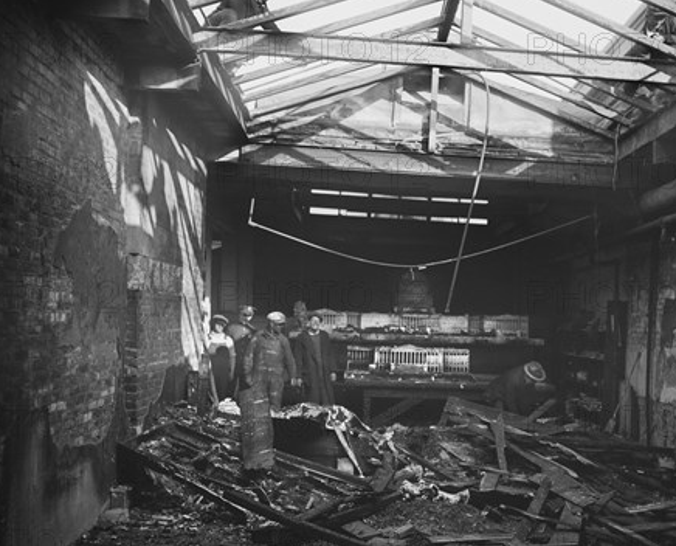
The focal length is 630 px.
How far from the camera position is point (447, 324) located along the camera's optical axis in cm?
1270

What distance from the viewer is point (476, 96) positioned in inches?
373

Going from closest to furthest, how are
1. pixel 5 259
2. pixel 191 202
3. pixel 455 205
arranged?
1. pixel 5 259
2. pixel 191 202
3. pixel 455 205

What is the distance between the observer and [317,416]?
324 inches

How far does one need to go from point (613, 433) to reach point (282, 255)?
9459 millimetres

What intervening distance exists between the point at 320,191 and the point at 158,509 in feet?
24.3

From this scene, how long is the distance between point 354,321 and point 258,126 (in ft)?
16.0

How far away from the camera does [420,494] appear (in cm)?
694

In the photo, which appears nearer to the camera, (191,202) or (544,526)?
(544,526)

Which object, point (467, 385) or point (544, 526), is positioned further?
point (467, 385)

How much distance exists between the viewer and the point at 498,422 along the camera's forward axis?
9.14m

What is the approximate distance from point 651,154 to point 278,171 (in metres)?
5.32

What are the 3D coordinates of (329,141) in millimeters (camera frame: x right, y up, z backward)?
(-120, 1962, -9444)

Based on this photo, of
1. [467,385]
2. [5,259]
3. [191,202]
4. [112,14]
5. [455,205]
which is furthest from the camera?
[455,205]

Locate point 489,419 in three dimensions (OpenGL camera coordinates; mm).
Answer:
(2464, -2384, -10061)

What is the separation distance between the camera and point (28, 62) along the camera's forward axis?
4.61 metres

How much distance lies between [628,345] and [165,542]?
8.11m

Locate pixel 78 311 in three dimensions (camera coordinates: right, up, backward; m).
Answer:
(-2.17, -0.32, -5.37)

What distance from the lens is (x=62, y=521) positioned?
5.15 metres

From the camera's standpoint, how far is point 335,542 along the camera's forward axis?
5.32m

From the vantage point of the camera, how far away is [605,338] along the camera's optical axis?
11.0 meters

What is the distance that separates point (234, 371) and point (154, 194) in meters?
5.01

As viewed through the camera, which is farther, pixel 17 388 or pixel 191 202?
pixel 191 202
